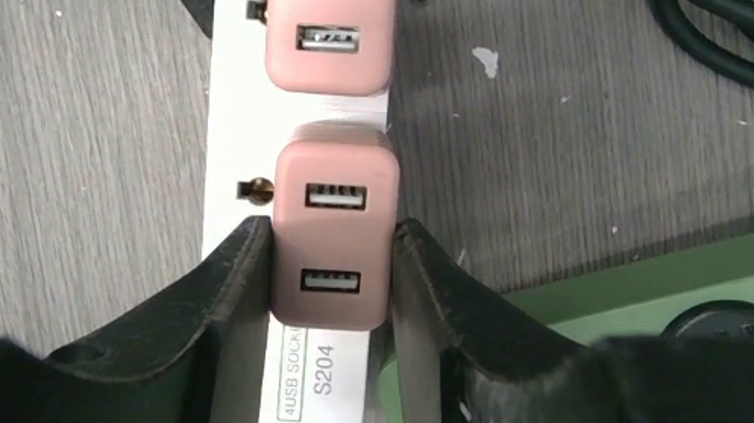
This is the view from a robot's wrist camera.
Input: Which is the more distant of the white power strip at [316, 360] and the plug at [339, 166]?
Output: white power strip
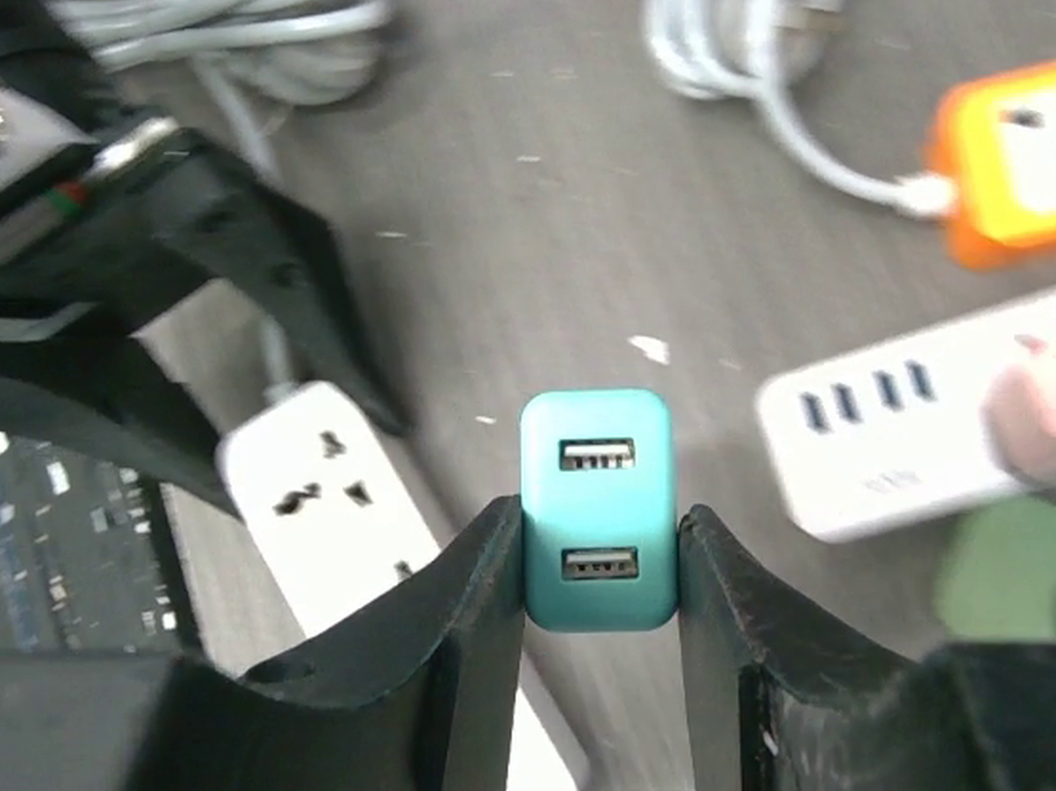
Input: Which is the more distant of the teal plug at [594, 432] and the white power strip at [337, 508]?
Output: white power strip
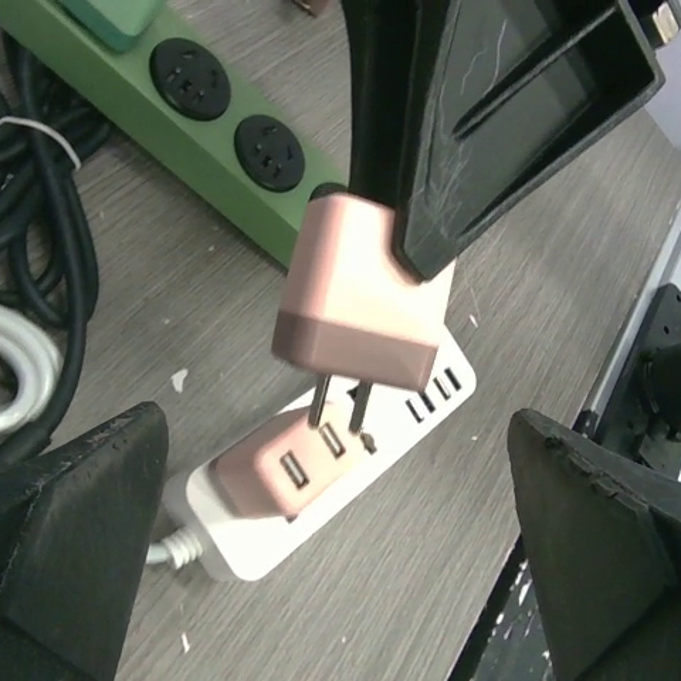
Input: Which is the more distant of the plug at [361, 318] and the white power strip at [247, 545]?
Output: white power strip
